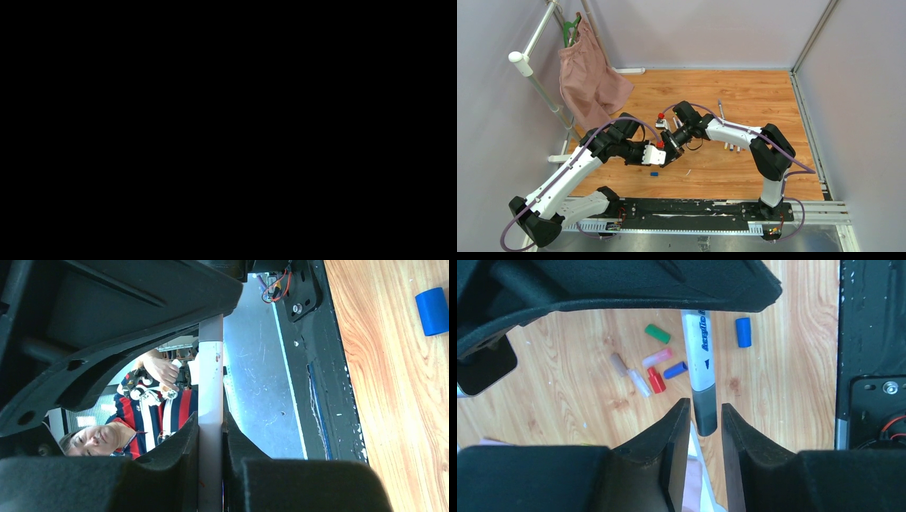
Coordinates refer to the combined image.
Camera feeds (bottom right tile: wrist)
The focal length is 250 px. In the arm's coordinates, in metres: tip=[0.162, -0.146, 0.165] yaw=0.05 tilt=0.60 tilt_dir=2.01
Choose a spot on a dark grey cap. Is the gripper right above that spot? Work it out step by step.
Dark grey cap: pixel (706, 418)
Going straight down, the gripper lands at: (704, 406)
Error right in the picture ≈ 0.006 m
Error up in the picture ≈ 0.003 m
Picture right, in the arm's axes = (cos(yaw), sin(yaw)) = (cos(0.05), sin(0.05)) = (0.999, 0.050)
Picture up, in the arm's axes = (-sin(yaw), cos(yaw)) = (-0.050, 0.999)
Move = error right * picture right + error up * picture up = 0.006 * (0.999, 0.050) + 0.003 * (-0.050, 0.999) = (0.006, 0.003) m
Target = tip + move = (0.162, -0.146) + (0.006, 0.003) = (0.168, -0.143) m
Distance to move = sqrt(0.006^2 + 0.003^2) = 0.007 m
Lined up (within 0.02 m)? 0.007 < 0.02, so yes
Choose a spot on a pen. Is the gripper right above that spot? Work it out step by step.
Pen: pixel (699, 349)
Going straight down, the gripper lands at: (704, 406)
Error right in the picture ≈ 0.005 m
Error up in the picture ≈ 0.041 m
Picture right, in the arm's axes = (cos(yaw), sin(yaw)) = (cos(0.05), sin(0.05)) = (0.999, 0.050)
Picture up, in the arm's axes = (-sin(yaw), cos(yaw)) = (-0.050, 0.999)
Move = error right * picture right + error up * picture up = 0.005 * (0.999, 0.050) + 0.041 * (-0.050, 0.999) = (0.003, 0.041) m
Target = tip + move = (0.162, -0.146) + (0.003, 0.041) = (0.165, -0.105) m
Distance to move = sqrt(0.003^2 + 0.041^2) = 0.041 m
Lined up (within 0.02 m)? 0.041 >= 0.02, so no
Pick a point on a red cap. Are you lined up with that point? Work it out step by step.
Red cap: pixel (656, 380)
Going straight down, the gripper lands at: (704, 406)
Error right in the picture ≈ -0.104 m
Error up in the picture ≈ -0.044 m (measured in the arm's xy plane; from this camera angle, the point appears above the landing spot)
Picture right, in the arm's axes = (cos(yaw), sin(yaw)) = (cos(0.05), sin(0.05)) = (0.999, 0.050)
Picture up, in the arm's axes = (-sin(yaw), cos(yaw)) = (-0.050, 0.999)
Move = error right * picture right + error up * picture up = -0.104 * (0.999, 0.050) + (-0.044) * (-0.050, 0.999) = (-0.102, -0.049) m
Target = tip + move = (0.162, -0.146) + (-0.102, -0.049) = (0.060, -0.195) m
Distance to move = sqrt((-0.102)^2 + (-0.049)^2) = 0.113 m
Lined up (within 0.02 m)? 0.113 >= 0.02, so no
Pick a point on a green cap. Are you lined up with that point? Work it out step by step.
Green cap: pixel (658, 333)
Going straight down, the gripper lands at: (704, 406)
Error right in the picture ≈ -0.098 m
Error up in the picture ≈ 0.016 m
Picture right, in the arm's axes = (cos(yaw), sin(yaw)) = (cos(0.05), sin(0.05)) = (0.999, 0.050)
Picture up, in the arm's axes = (-sin(yaw), cos(yaw)) = (-0.050, 0.999)
Move = error right * picture right + error up * picture up = -0.098 * (0.999, 0.050) + 0.016 * (-0.050, 0.999) = (-0.099, 0.011) m
Target = tip + move = (0.162, -0.146) + (-0.099, 0.011) = (0.063, -0.135) m
Distance to move = sqrt((-0.099)^2 + 0.011^2) = 0.100 m
Lined up (within 0.02 m)? 0.100 >= 0.02, so no
